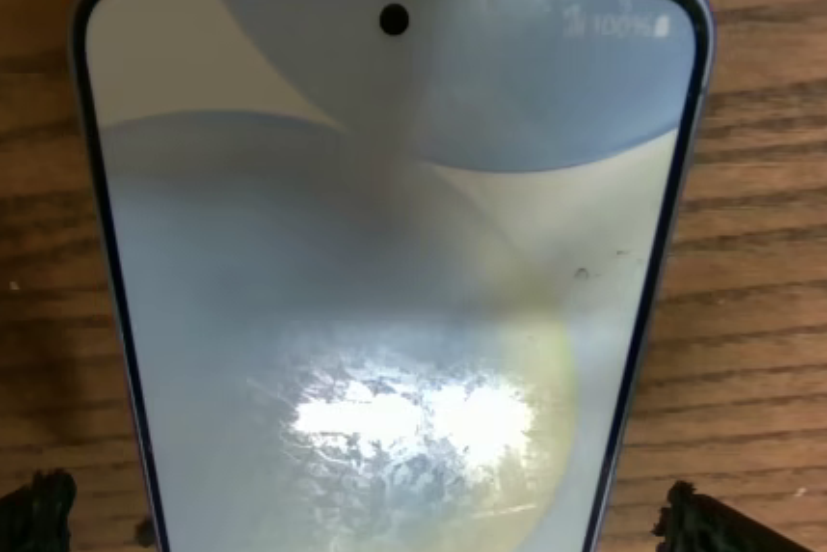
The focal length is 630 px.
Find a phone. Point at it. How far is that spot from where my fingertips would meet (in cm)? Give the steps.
Where the fingertips would meet: at (365, 520), depth ~ 9.5 cm
Phone: at (390, 298), depth ~ 8.7 cm
Forward = object depth - fingertip depth = 8.7 - 9.5 = -0.8 cm
Right of the fingertips ~ 0.3 cm
Down from the fingertips ~ -3.4 cm
Straight-line distance = sqrt(forward**2 + right**2 + down**2) = sqrt((-0.8)**2 + 0.3**2 + (-3.4)**2) = 3.5 cm
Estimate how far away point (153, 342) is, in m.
0.089
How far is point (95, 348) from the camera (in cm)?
9.8
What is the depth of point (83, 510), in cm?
11.3
